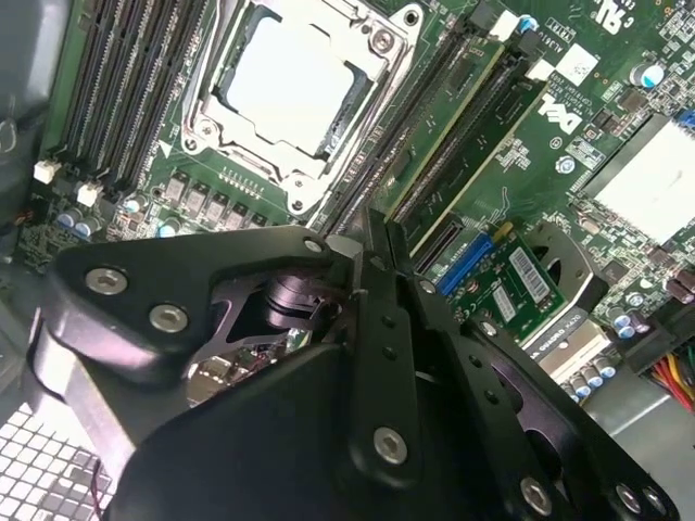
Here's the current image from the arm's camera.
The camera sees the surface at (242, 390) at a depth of seven centimetres.
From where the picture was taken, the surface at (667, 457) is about twenty-one centimetres away.
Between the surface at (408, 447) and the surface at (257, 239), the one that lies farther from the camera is the surface at (257, 239).
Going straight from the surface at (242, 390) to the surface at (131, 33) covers seventeen centimetres.
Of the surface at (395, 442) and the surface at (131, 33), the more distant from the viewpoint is the surface at (131, 33).
